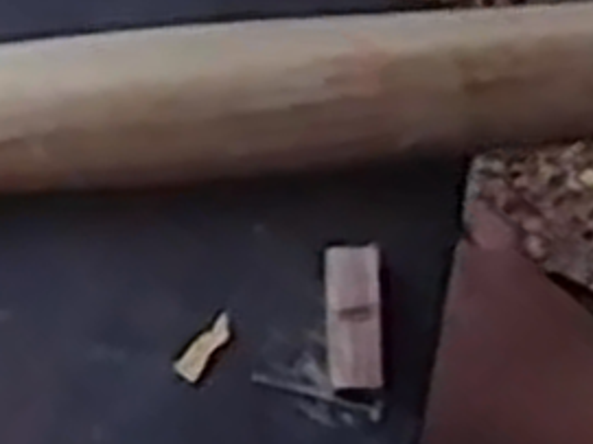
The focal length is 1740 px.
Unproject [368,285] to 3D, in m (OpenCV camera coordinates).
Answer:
(0.016, 0.015, 0.407)

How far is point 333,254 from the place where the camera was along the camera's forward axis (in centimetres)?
41.0

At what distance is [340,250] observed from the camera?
0.410 metres

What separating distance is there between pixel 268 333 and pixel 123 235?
41mm

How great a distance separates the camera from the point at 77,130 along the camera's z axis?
395 mm

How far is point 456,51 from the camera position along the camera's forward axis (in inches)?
15.99

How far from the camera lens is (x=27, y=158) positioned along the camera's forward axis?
0.396 metres

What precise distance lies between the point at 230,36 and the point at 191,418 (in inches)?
3.57

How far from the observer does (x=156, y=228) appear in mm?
414

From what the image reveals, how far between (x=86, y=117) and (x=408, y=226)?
82mm

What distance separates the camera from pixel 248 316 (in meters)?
0.416

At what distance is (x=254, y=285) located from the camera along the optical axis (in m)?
0.416

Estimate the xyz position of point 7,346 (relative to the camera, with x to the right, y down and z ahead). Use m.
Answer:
(-0.068, 0.030, 0.411)

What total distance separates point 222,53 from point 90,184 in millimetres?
43

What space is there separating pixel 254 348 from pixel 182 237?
31mm

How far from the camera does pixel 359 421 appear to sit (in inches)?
16.33

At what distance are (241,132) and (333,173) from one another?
2.5cm

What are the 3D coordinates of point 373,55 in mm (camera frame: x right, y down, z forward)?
(17, -38, 403)
